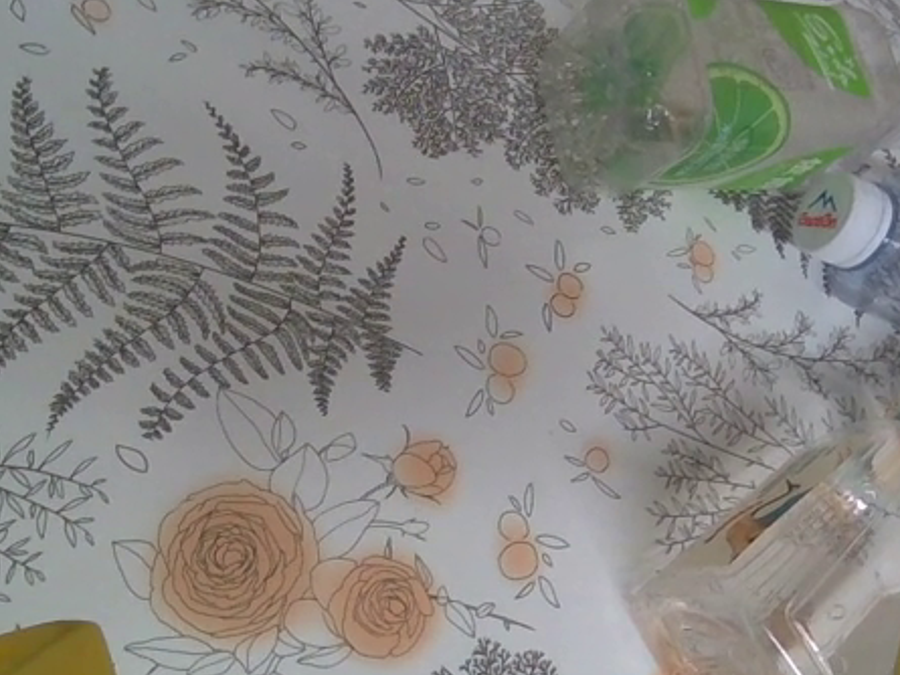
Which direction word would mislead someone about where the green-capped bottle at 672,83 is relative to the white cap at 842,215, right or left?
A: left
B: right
B
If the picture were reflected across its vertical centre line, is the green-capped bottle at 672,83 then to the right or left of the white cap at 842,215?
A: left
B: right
B
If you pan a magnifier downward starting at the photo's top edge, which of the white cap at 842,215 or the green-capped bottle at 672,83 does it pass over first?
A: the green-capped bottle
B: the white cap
A
